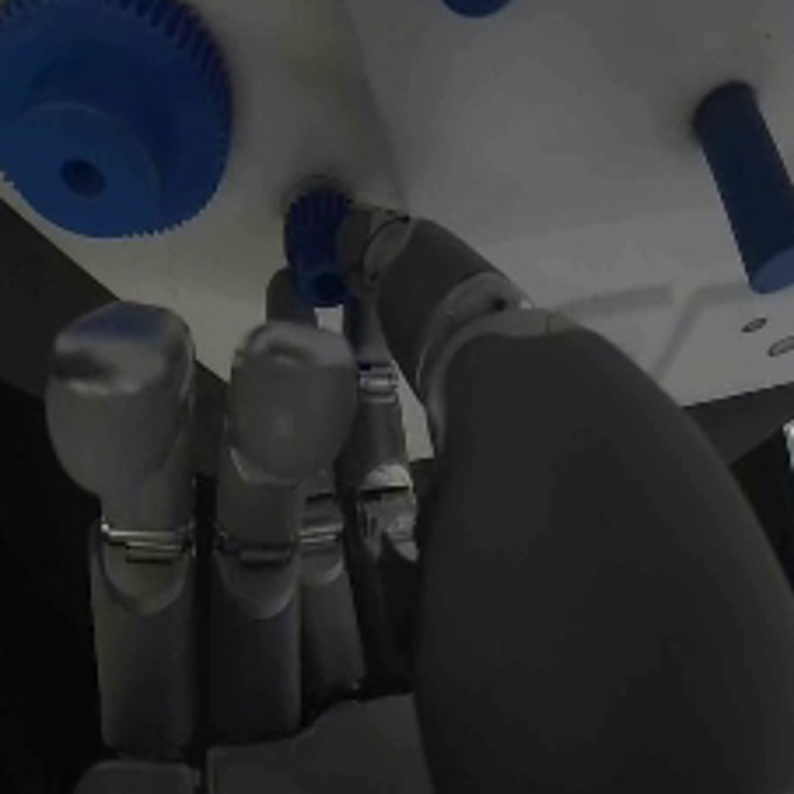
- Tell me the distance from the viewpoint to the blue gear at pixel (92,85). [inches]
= 2.5
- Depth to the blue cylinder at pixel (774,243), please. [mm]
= 78
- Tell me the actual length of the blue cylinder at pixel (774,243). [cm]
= 4.0
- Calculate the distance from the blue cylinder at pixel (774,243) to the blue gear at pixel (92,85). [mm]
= 134
